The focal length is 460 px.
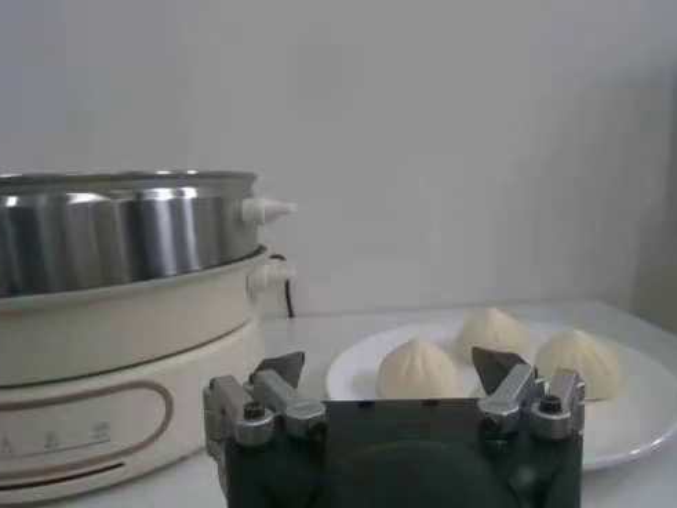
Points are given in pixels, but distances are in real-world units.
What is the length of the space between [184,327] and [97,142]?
48.3cm

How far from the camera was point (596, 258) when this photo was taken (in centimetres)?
70.7

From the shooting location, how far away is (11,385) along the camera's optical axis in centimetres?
30.8

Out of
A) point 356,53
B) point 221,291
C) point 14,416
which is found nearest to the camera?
point 14,416

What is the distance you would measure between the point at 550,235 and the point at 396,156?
0.279 m

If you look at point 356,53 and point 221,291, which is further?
point 356,53

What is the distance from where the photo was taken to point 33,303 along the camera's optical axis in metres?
0.297

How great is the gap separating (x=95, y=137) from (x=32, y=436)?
1.699 ft

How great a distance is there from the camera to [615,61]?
0.656 meters

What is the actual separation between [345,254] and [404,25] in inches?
13.78

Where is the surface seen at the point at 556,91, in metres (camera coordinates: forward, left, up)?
(0.667, -0.332, 0.247)

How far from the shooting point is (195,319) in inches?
14.08

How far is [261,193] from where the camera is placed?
70.9 centimetres

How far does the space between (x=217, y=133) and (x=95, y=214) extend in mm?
411

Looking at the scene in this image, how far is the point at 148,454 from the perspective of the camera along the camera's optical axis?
0.339 m

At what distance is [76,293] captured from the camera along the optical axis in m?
0.303

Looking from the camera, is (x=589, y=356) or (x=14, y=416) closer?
(x=14, y=416)

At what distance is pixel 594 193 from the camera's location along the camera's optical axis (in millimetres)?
690

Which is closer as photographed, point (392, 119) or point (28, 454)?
point (28, 454)

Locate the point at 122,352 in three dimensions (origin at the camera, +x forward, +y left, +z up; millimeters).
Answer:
(325, 148, -68)

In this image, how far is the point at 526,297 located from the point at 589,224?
0.155 meters

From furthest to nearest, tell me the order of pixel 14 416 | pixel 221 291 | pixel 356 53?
pixel 356 53
pixel 221 291
pixel 14 416

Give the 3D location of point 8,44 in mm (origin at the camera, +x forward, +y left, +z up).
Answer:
(689, 464, 295)
